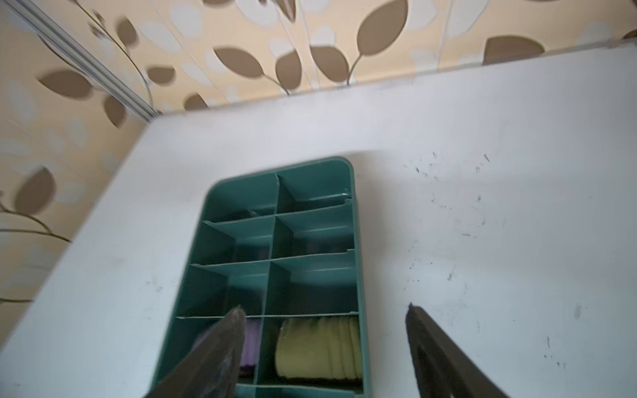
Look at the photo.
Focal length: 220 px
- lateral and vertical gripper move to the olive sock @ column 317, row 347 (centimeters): left by 0.7; down by 14.4
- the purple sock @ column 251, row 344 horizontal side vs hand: left
